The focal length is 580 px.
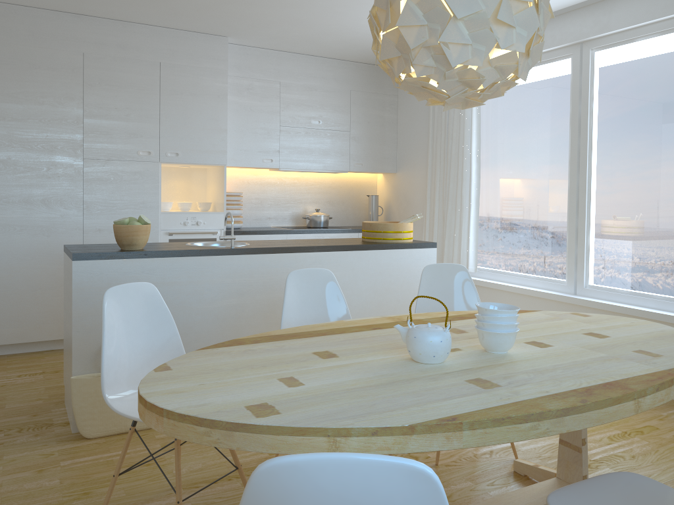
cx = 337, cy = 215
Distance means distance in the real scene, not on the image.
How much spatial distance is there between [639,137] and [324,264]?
236 centimetres

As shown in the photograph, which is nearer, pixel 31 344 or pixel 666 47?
pixel 666 47

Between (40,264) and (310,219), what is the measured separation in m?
2.59

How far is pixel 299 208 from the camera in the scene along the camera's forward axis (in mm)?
6299

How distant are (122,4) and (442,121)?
299cm

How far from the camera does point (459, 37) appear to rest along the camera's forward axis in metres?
1.84

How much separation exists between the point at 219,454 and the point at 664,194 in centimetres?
322

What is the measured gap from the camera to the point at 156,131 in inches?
196

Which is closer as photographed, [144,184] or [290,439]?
[290,439]

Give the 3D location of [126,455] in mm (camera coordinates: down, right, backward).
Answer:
(1157, -1015, -2811)

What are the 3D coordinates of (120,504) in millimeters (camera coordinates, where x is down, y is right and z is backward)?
(1172, -879, -2361)

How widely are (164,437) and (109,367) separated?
1038mm

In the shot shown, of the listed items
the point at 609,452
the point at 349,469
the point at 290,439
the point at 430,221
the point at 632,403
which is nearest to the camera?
the point at 349,469

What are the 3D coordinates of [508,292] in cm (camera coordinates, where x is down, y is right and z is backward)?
(65, 146, -497)

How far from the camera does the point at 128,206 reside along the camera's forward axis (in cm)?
488

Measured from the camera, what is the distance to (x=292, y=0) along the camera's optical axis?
14.0 ft

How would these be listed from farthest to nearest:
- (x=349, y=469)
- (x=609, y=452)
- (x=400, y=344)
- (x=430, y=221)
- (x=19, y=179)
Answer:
(x=430, y=221) → (x=19, y=179) → (x=609, y=452) → (x=400, y=344) → (x=349, y=469)

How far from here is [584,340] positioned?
7.27ft

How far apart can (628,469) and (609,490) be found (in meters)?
1.38

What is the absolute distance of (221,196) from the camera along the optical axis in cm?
537

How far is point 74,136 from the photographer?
4660 mm

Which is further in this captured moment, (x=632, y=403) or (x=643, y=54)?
(x=643, y=54)

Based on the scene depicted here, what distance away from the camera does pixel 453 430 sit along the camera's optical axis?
138 cm
